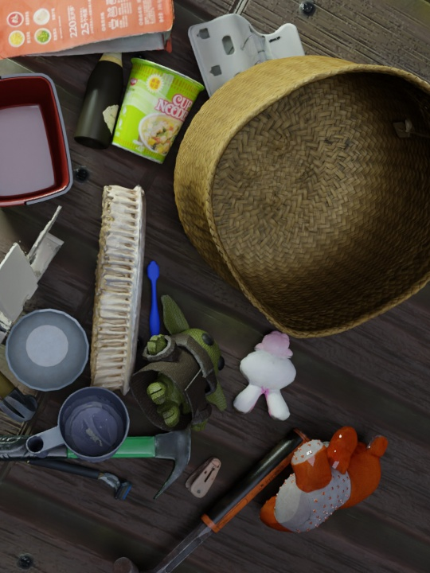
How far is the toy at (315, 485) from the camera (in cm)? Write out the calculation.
Edge pixels: (259, 514), (387, 440)
True span ≈ 19.5 cm
Span in the image = √((387 - 259)² + (514 - 440)²) = 148 px
Focal length ≈ 730 px
Depth = focal length × true span / span in the image = 730 × 19.5 / 148 = 96.2 cm
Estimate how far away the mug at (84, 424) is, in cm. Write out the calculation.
Edge pixels: (27, 439), (125, 438)
True span ≈ 12.1 cm
Span in the image = √((125 - 27)² + (439 - 438)²) = 98 px
Depth = focal length × true span / span in the image = 730 × 12.1 / 98 = 90.1 cm
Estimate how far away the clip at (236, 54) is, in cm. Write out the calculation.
Edge pixels: (196, 62), (297, 29)
True span ≈ 13.7 cm
Span in the image = √((297 - 196)² + (62 - 29)²) = 106 px
Depth = focal length × true span / span in the image = 730 × 13.7 / 106 = 94.3 cm
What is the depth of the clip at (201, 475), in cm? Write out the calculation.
Edge pixels: (219, 459), (190, 493)
True span ≈ 6.0 cm
Span in the image = √((219 - 190)² + (493 - 459)²) = 45 px
Depth = focal length × true span / span in the image = 730 × 6.0 / 45 = 97.3 cm
